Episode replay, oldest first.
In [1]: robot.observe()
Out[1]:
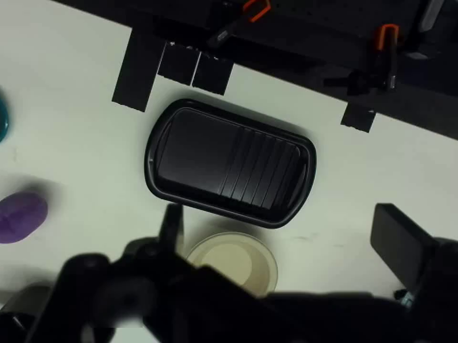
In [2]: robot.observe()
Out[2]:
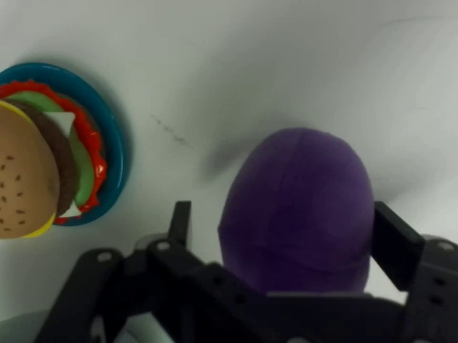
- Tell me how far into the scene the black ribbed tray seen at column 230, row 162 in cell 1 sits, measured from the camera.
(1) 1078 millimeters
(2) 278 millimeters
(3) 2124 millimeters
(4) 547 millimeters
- (4)
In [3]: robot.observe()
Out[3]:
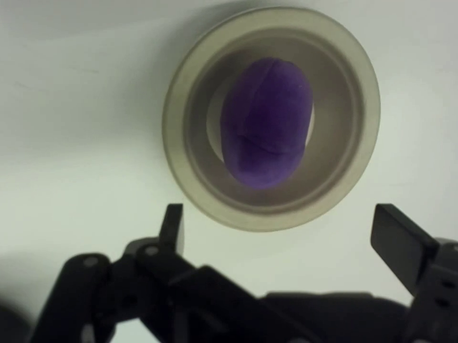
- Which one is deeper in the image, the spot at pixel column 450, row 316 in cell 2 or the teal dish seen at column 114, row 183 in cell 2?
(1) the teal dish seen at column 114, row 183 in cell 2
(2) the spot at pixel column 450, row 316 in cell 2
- (1)
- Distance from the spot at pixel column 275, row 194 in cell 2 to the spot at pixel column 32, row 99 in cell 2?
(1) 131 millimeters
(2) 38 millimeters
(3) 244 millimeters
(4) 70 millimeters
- (1)
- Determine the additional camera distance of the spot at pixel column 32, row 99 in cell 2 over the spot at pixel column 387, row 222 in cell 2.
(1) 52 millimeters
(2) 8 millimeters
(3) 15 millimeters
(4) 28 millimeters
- (4)
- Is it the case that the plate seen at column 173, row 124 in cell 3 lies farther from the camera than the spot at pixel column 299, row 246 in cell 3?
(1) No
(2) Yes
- (1)
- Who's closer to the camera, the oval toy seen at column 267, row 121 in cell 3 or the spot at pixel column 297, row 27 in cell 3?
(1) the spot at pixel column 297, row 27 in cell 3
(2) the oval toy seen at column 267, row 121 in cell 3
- (2)
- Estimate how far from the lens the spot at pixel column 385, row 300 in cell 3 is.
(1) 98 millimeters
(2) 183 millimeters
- (1)
